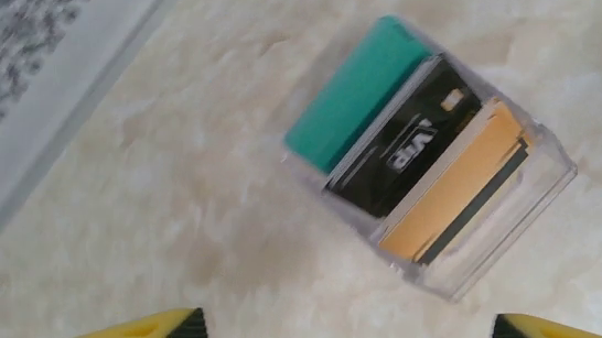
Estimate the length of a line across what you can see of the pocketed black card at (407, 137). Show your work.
True size ≈ 8.8 cm
Endpoints: (352, 203), (460, 76)
Apparent size = sqrt((460 - 352)^2 + (203 - 76)^2) = 167 px
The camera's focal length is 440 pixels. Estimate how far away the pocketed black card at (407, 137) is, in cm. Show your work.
Distance = focal length * true size / apparent size = 440 * 8.8 / 167 = 23.2 cm
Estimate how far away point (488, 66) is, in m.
0.269
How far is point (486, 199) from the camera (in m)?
0.245
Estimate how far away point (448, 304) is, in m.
0.258
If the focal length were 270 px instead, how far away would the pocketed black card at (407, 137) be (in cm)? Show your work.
Distance = focal length * true size / apparent size = 270 * 8.8 / 167 = 14.2 cm
